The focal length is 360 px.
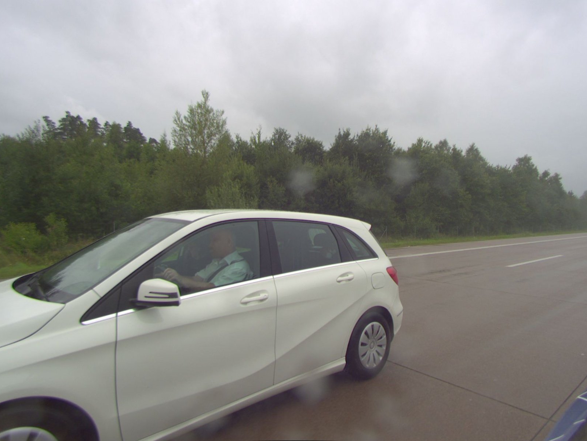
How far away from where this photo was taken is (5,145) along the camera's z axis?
19.0m

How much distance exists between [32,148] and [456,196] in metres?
46.8

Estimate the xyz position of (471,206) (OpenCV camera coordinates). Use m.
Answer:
(27.09, -2.04, 55.10)

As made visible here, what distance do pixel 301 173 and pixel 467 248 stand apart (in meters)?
17.5

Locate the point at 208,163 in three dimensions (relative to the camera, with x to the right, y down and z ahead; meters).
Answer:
(-5.35, -3.46, 23.09)

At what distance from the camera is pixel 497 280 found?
8.60m

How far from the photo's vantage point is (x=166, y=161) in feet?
83.2

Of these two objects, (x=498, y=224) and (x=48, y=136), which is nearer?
(x=48, y=136)

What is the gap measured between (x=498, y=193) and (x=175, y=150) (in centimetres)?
6034

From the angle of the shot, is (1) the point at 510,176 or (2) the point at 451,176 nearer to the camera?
(2) the point at 451,176

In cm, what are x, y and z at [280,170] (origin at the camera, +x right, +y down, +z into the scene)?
(-116, -424, 3220)

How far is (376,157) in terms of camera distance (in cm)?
5043

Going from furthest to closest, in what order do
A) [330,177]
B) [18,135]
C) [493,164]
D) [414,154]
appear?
[493,164], [414,154], [330,177], [18,135]

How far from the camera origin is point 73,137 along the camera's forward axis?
70.3 ft

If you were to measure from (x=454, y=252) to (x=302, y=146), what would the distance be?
35.5 meters

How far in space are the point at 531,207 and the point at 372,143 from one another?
41.4 m

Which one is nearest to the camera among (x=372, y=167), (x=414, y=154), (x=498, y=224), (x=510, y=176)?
(x=372, y=167)

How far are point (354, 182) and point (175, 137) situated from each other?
18.6 metres

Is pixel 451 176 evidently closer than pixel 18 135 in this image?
No

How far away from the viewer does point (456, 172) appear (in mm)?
50404

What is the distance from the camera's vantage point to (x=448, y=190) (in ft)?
160

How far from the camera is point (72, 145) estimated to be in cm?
2177

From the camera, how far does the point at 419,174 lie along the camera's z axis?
1974 inches
